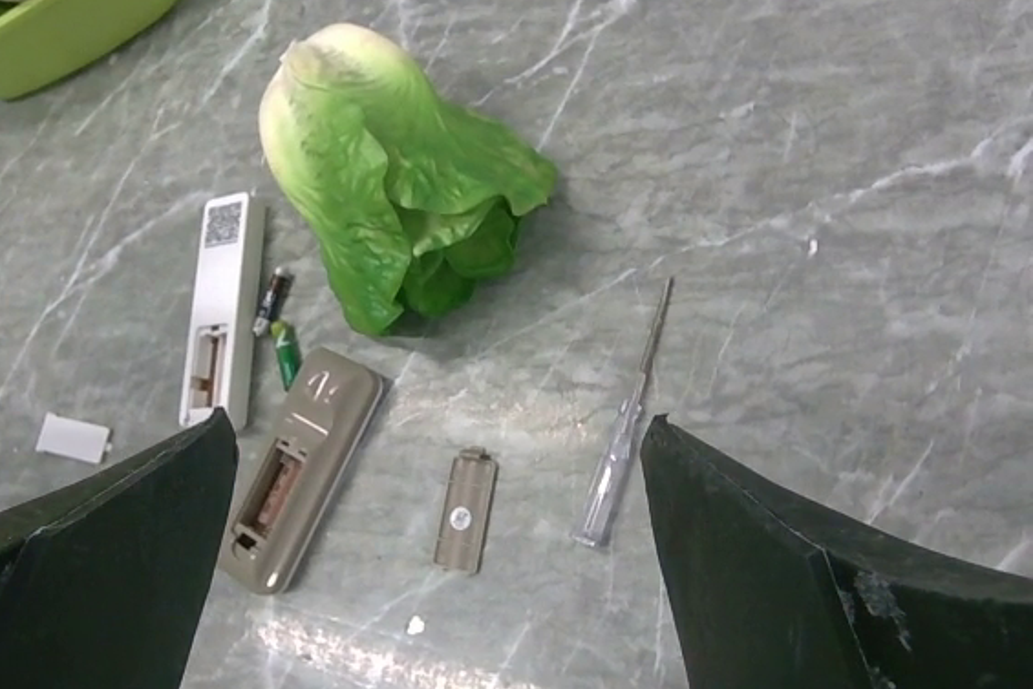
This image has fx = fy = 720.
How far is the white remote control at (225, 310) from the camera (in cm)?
43.9
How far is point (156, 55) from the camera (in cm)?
55.5
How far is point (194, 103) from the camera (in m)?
0.52
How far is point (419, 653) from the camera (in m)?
0.35
